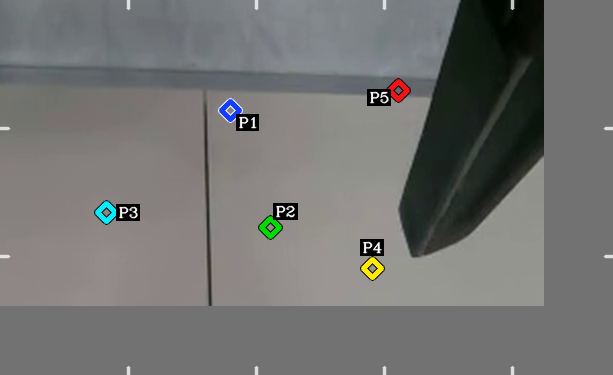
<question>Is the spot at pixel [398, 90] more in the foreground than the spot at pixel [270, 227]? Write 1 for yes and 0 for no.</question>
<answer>0</answer>
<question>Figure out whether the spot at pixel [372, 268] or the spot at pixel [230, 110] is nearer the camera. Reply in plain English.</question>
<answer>I'd say the spot at pixel [372, 268].</answer>
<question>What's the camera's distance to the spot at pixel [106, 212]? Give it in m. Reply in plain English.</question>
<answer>Estimated at 0.632 m.</answer>
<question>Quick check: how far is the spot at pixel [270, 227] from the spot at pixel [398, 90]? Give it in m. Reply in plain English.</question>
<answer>Just about 0.366 m.</answer>
